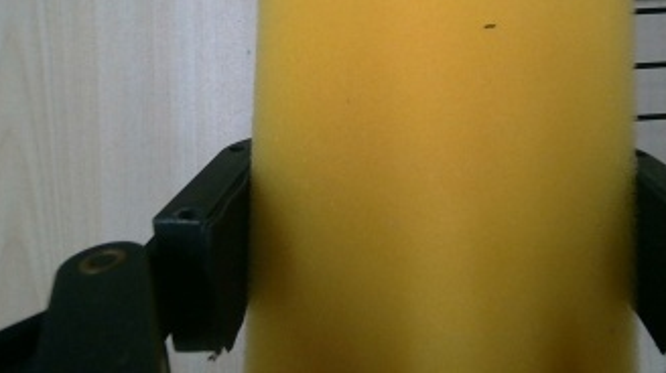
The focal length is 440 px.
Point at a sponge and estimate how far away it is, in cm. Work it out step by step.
Location: (443, 138)
Edge pixels: (254, 129), (630, 129)
Span in pixels = 630 - 254 = 376 px
True span ≈ 6.8 cm
Depth = focal length × true span / span in pixels = 440 × 6.8 / 376 = 8.0 cm
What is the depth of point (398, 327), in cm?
7.5
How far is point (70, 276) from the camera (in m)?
0.06
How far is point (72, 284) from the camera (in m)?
0.06
